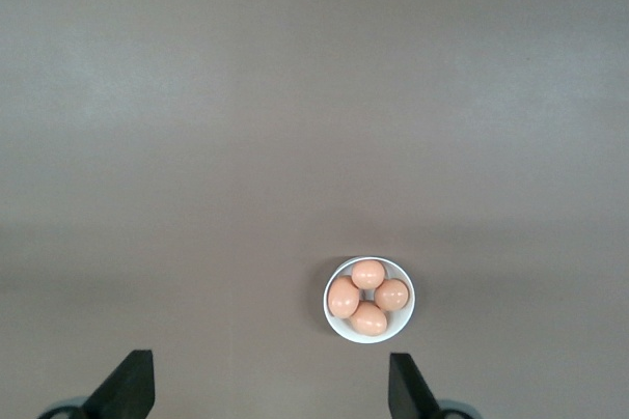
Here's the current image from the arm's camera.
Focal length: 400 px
Compared with the fingertips, the top egg at x=366, y=271 sits off to the side by 10 cm to the right.
Measured sideways from the fingers, the position of the bowl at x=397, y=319 is 14 cm to the right.
The gripper's remaining advance to be level with the top egg at x=366, y=271 is 34 cm.
Ignoring sideways offset, the bowl is ahead of the fingertips along the approach axis by 36 cm.
